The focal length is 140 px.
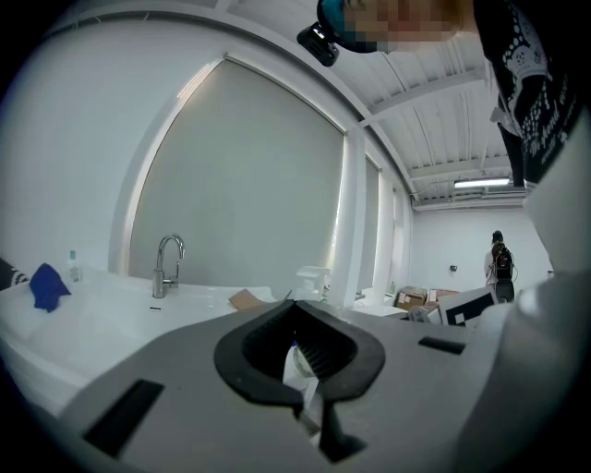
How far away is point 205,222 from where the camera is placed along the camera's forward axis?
70.3 centimetres

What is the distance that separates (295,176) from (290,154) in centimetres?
19.1

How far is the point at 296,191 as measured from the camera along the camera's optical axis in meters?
1.07

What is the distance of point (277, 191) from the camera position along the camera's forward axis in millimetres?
972

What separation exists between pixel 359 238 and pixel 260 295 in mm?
1101

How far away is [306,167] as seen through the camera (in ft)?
3.70

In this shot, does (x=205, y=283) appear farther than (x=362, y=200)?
No

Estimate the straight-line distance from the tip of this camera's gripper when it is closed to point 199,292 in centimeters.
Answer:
60.7

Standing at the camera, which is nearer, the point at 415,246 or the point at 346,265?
the point at 346,265

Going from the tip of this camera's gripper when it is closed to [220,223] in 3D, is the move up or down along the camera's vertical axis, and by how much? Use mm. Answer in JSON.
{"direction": "up", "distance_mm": 110}

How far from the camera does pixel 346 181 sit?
1403mm

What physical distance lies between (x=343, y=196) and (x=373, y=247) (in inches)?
38.34

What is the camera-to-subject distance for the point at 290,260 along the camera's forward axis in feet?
3.42

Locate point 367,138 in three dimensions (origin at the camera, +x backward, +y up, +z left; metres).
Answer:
(-1.530, 1.290, -1.016)

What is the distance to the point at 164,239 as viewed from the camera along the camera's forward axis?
0.39m

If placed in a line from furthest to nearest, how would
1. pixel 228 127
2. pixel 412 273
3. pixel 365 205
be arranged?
pixel 412 273
pixel 365 205
pixel 228 127

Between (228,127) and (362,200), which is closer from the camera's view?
(228,127)

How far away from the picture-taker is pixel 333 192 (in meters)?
1.34

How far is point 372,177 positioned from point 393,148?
61.1cm

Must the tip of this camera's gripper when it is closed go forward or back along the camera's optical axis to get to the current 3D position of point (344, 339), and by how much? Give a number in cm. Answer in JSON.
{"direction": "back", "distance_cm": 5.7}

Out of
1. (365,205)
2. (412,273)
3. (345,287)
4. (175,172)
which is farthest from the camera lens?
(412,273)

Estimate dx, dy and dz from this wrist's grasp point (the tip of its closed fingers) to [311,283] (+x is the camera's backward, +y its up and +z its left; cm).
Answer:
(-23.8, -7.8, -4.2)

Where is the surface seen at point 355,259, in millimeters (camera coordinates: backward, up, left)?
(-1264, -256, -609)

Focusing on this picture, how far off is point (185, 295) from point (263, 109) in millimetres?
1335

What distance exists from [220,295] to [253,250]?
0.37 m

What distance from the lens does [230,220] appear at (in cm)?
78.6

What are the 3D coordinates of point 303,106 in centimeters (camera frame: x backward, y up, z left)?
(-111.9, 129.0, -11.3)
